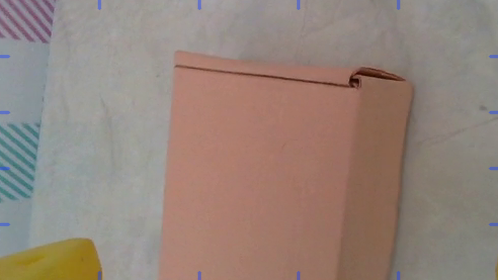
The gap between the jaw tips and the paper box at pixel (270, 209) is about 2.2 inches.
